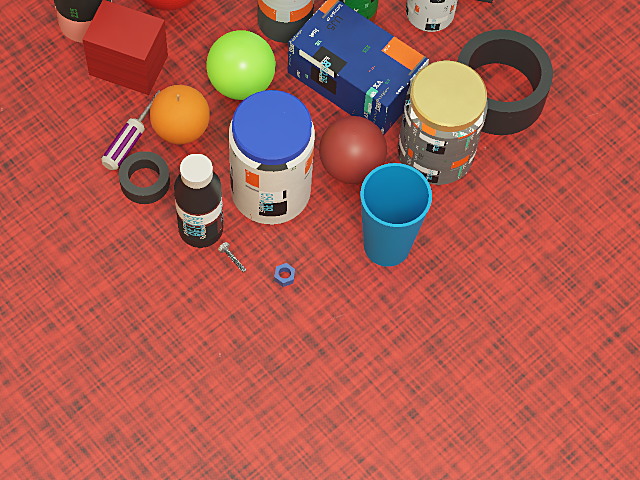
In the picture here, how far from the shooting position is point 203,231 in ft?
4.88

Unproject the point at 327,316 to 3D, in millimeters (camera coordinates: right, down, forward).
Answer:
(7, 75, 1495)

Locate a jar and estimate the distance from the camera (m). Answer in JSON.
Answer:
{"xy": [271, 156], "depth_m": 1.411}

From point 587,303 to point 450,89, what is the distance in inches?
10.05

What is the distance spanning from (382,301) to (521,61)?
1.018ft

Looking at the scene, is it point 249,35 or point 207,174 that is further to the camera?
point 249,35

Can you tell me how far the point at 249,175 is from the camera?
4.743 feet

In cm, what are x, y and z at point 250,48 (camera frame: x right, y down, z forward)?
(-7.1, -19.4, 154.1)

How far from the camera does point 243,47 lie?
5.053ft

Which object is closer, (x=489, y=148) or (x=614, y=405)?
(x=614, y=405)

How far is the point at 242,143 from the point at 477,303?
290 millimetres

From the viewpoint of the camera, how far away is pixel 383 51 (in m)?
1.56

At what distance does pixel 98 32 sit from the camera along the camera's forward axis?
1544 millimetres

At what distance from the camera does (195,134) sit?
154.0 cm

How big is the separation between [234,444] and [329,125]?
0.36 m

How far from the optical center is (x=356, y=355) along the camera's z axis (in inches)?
58.23

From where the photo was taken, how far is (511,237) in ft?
5.05

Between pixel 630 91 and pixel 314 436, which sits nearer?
pixel 314 436

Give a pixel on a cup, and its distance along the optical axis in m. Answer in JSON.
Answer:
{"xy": [393, 204], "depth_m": 1.501}
